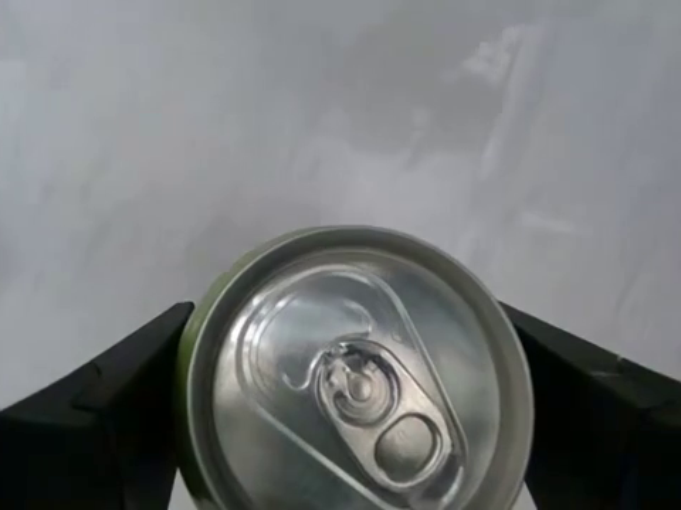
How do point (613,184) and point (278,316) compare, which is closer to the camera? Point (278,316).
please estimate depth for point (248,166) 19.3 centimetres.
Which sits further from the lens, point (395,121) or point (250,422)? Point (395,121).
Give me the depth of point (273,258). 8.0 centimetres.
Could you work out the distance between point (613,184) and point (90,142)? 22.8 centimetres.
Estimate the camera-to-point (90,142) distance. 18.5 centimetres.
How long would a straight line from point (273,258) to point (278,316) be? 1.0 centimetres.
